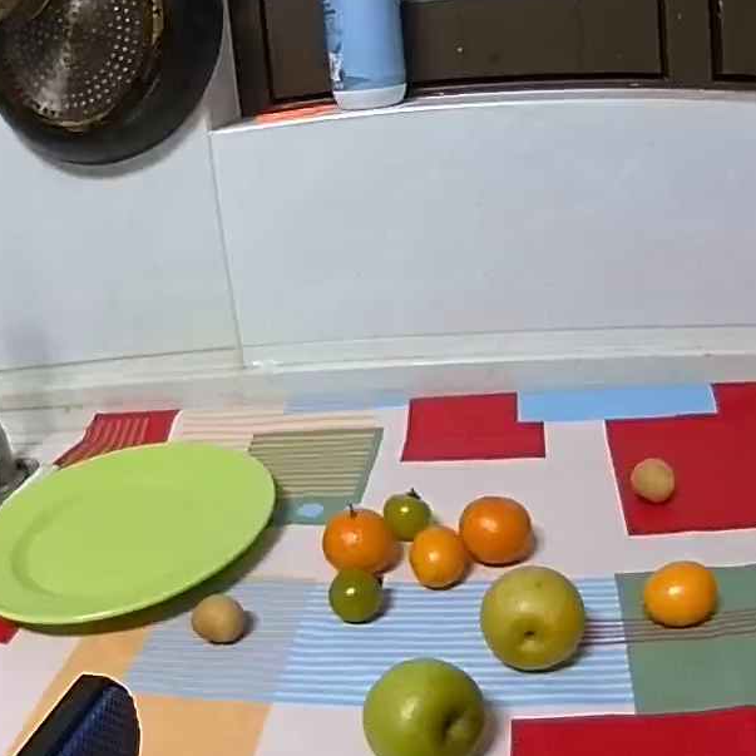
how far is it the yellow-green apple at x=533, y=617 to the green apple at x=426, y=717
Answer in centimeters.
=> 7.7 centimeters.
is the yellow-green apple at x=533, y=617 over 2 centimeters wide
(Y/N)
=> Y.
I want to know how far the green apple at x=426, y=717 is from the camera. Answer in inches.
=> 11.4 inches.
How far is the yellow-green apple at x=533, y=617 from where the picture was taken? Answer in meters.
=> 0.344 meters.
